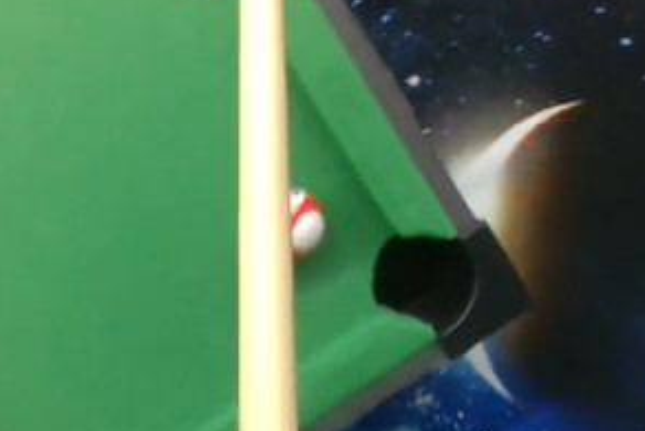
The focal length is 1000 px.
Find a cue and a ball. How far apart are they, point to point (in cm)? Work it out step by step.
Cue: pixel (268, 421), depth: about 16.9 cm
Ball: pixel (308, 217), depth: about 34.1 cm
Gap in the image plane: about 4.4 cm
Depth gap = 34.1 - 16.9 = 17.2 cm
Straight-line distance = sqrt(gap in the image plane^2 + depth gap^2) = sqrt(4.4^2 + 17.2^2) = 17.8 cm
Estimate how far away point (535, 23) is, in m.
0.427
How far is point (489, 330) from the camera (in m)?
0.365
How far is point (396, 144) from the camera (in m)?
0.350
